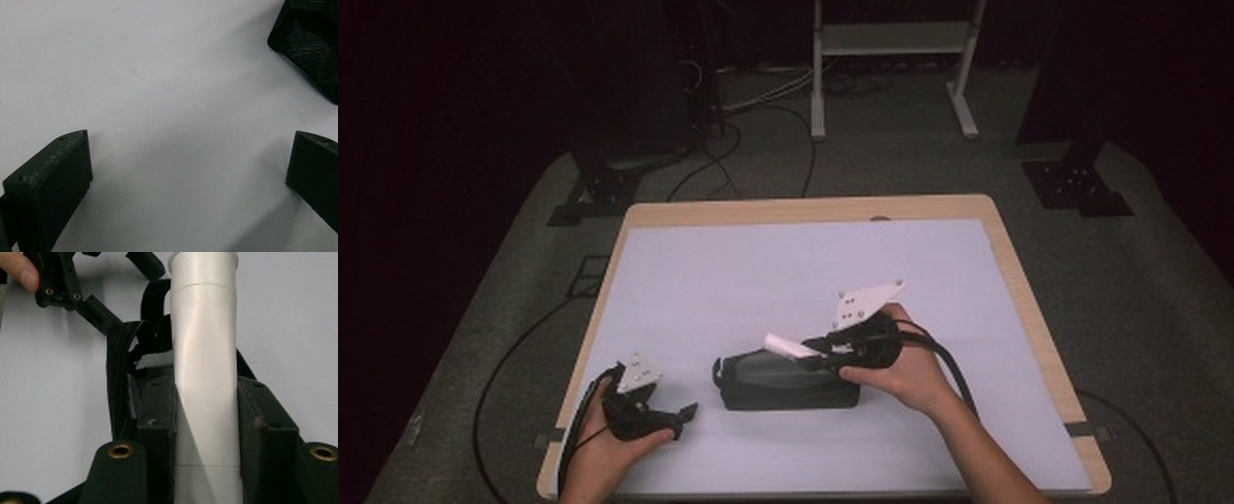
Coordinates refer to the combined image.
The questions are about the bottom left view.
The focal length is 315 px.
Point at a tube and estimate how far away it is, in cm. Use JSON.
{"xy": [204, 350], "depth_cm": 9.7}
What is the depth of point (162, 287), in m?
0.210
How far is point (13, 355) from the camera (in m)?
0.287
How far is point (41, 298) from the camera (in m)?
0.252
